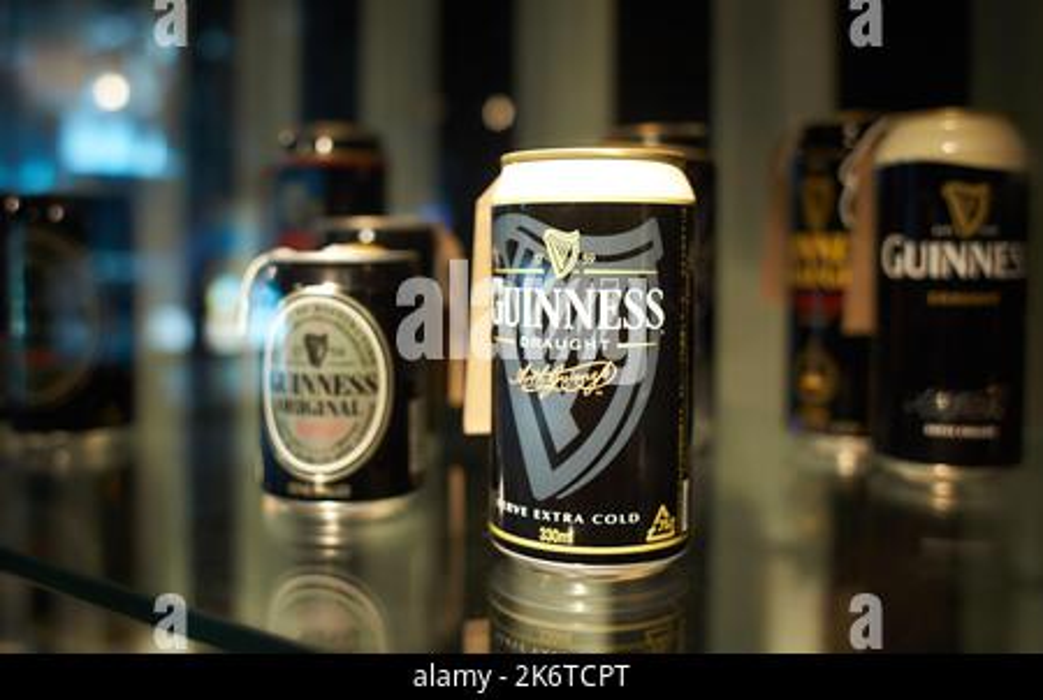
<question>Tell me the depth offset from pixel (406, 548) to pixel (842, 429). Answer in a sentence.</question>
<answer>From the camera, pixel (842, 429) is more distant than pixel (406, 548) by 4.3 in.</answer>
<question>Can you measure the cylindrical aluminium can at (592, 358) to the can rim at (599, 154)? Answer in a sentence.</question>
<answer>The straight-line distance between the cylindrical aluminium can at (592, 358) and the can rim at (599, 154) is 2.5 in.</answer>
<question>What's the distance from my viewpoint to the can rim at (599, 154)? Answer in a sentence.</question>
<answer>The can rim at (599, 154) appears at a camera distance of 21.4 in.</answer>
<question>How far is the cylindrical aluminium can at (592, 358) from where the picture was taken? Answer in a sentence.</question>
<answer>Relative to the camera, the cylindrical aluminium can at (592, 358) sits at a depth of 21.4 in.</answer>
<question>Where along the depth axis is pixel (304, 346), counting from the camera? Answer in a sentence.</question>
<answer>The camera is separated from pixel (304, 346) by 24.5 in.</answer>
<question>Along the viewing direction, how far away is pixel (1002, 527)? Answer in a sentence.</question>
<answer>Looking through the camera, pixel (1002, 527) is about 24.7 in away.</answer>
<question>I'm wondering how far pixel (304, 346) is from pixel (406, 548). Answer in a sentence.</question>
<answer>The direct distance between pixel (406, 548) and pixel (304, 346) works out to 3.2 in.</answer>
